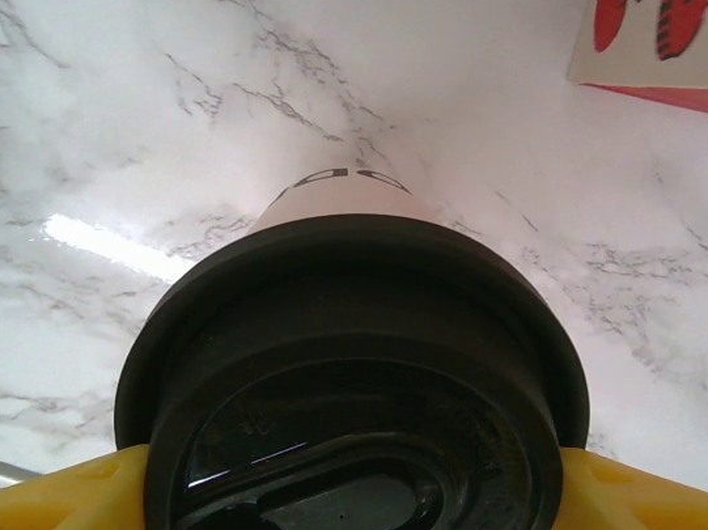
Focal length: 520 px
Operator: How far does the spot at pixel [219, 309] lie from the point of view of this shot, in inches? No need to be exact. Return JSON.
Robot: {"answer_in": 3}
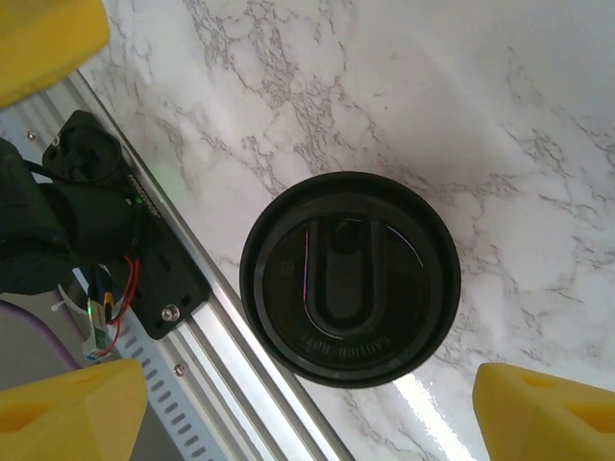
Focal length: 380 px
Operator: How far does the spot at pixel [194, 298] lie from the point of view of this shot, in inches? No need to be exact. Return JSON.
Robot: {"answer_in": 11}
